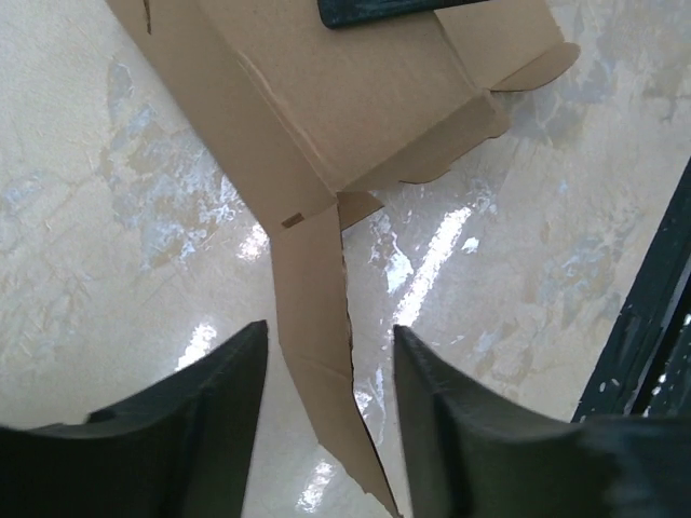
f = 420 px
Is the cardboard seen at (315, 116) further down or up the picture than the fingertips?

In the picture, the cardboard seen at (315, 116) appears further up.

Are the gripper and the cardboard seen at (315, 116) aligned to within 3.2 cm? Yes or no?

no

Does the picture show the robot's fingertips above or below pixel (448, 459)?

In the picture, the robot's fingertips are above pixel (448, 459).

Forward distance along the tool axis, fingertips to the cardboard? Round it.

5 cm along the approach axis.

